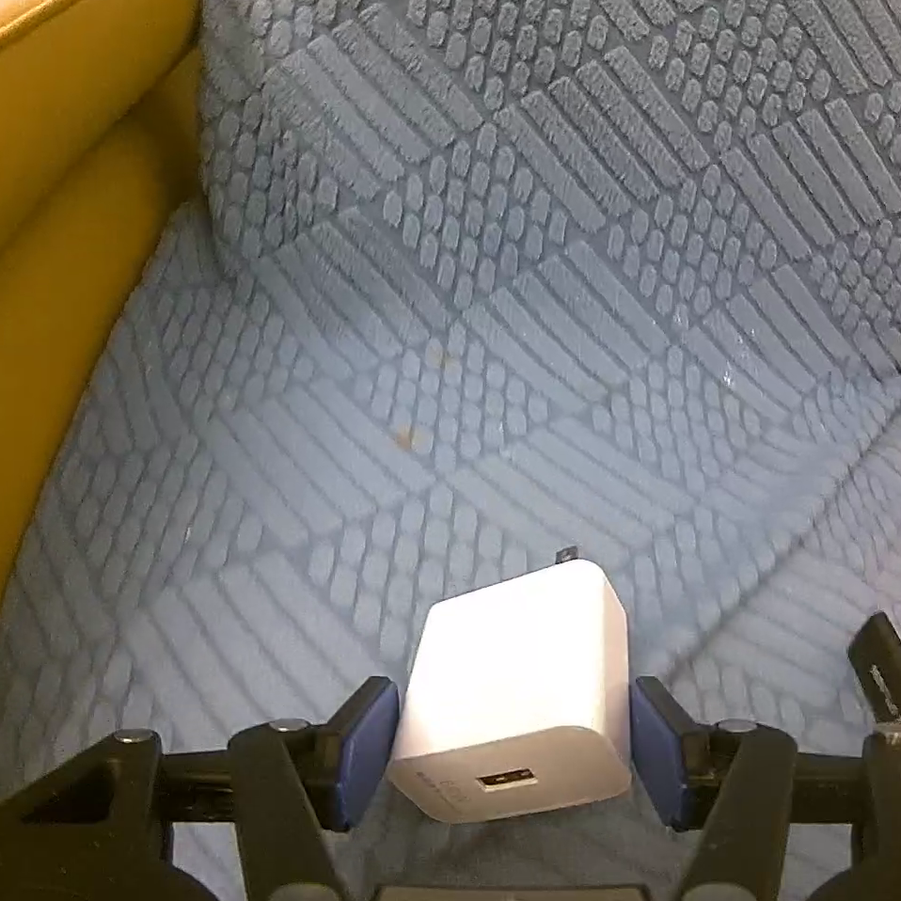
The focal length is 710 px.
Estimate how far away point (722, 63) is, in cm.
23.0
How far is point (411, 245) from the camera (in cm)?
27.8
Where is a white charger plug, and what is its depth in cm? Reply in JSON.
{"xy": [517, 696], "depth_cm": 13.0}
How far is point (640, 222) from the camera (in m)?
0.280
